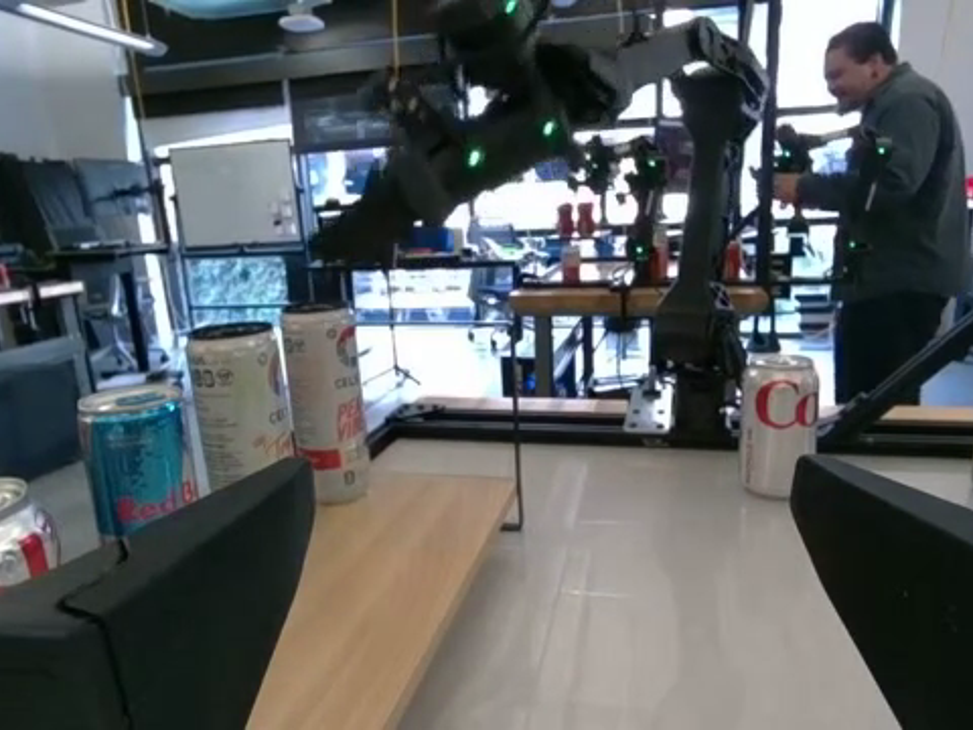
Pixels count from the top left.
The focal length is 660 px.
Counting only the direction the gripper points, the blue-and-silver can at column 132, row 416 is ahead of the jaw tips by 221 millimeters.
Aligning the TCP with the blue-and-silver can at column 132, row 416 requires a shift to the left.
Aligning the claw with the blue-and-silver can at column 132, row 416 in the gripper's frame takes 203 millimeters left and 86 millimeters down.
